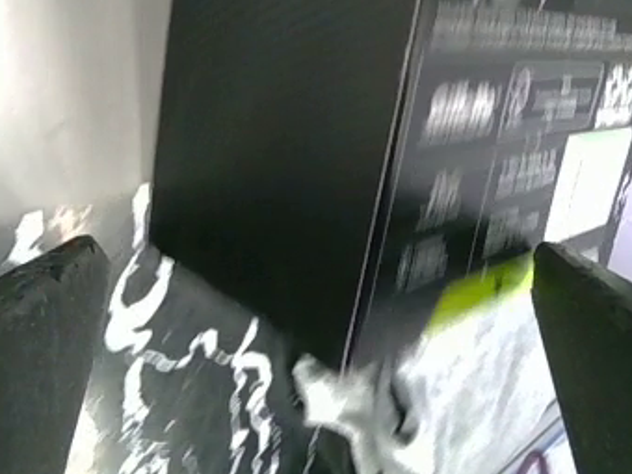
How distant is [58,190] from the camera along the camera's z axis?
20.3cm

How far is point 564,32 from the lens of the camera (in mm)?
127

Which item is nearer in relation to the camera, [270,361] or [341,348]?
[341,348]

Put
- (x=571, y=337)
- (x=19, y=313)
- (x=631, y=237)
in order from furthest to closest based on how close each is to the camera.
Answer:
(x=631, y=237), (x=571, y=337), (x=19, y=313)

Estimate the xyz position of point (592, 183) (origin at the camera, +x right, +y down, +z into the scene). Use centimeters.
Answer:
(6.2, -1.2, 16.2)

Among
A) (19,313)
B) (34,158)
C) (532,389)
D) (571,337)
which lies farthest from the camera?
(532,389)

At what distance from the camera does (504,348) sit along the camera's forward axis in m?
0.408

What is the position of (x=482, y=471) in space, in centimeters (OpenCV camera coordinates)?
(9.7, 13.5, 43.1)

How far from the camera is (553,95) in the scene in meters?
0.132

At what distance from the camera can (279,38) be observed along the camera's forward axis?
112 millimetres

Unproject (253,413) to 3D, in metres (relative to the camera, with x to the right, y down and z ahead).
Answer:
(-0.026, 0.073, 0.309)

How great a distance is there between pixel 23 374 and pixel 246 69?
5.8cm

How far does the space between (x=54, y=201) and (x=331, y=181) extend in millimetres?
119

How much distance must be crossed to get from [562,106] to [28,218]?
0.466ft

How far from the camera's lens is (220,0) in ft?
0.395

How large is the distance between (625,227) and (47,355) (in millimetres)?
573

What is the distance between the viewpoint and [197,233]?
0.136 metres

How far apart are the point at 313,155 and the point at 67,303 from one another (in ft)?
0.169

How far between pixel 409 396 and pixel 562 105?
8.27 inches

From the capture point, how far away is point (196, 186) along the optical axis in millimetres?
134

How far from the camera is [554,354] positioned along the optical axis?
0.140 meters

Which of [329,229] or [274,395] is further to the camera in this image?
[274,395]

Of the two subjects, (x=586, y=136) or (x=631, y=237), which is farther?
(x=631, y=237)
